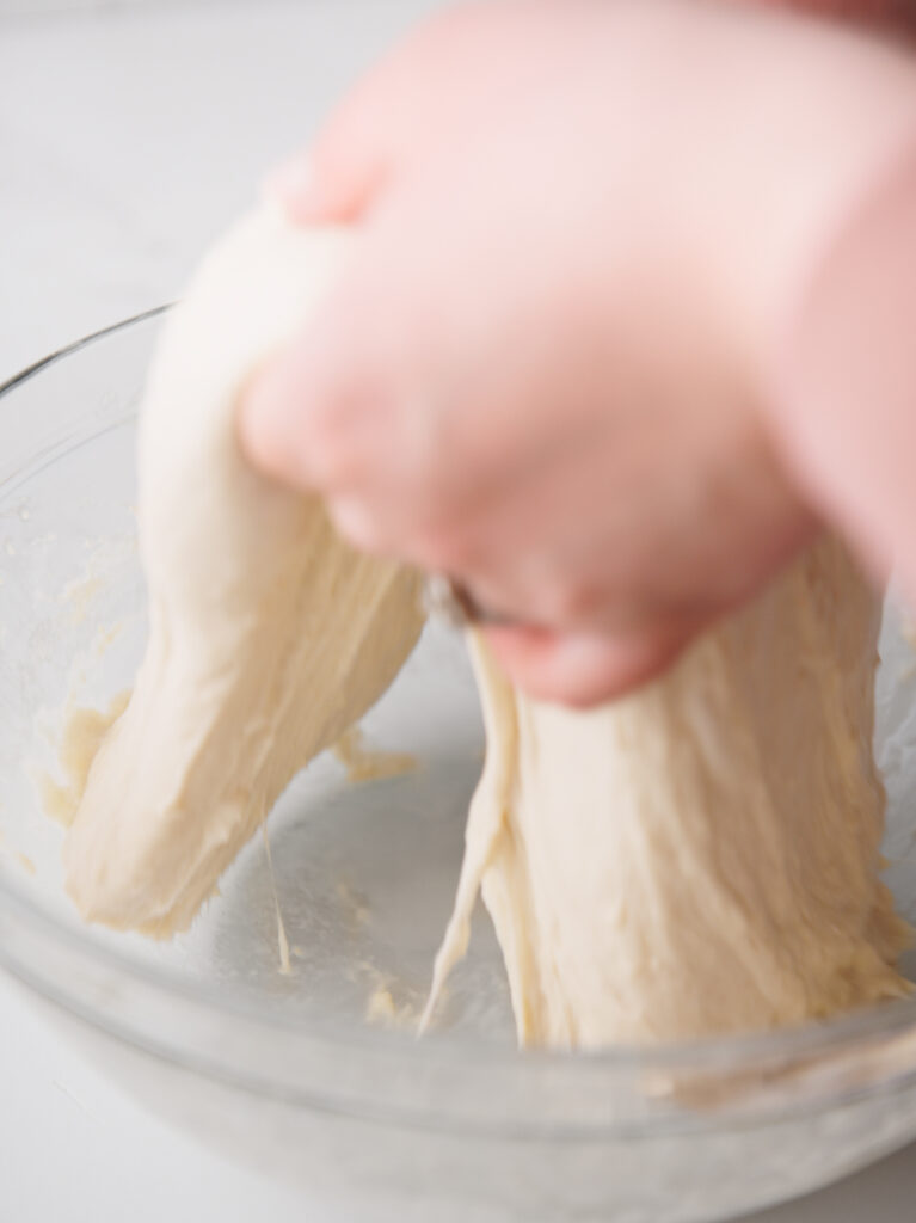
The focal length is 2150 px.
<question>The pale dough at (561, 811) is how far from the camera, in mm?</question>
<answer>I'd say 456 mm.</answer>
